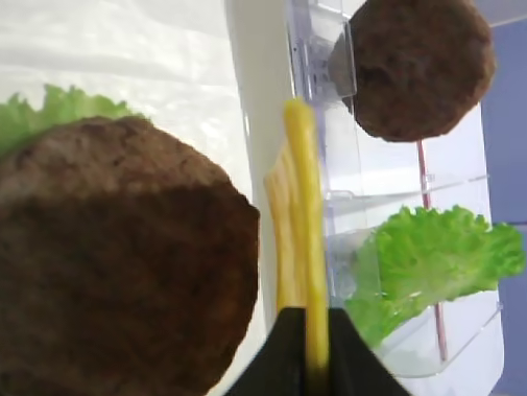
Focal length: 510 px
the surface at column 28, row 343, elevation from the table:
4 cm
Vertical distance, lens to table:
16 cm
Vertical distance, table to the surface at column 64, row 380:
4 cm
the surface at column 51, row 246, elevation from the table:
4 cm
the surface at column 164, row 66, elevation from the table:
0 cm
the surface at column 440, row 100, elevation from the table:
7 cm
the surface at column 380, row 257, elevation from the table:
3 cm
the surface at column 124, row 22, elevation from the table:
0 cm
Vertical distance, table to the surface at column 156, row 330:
4 cm
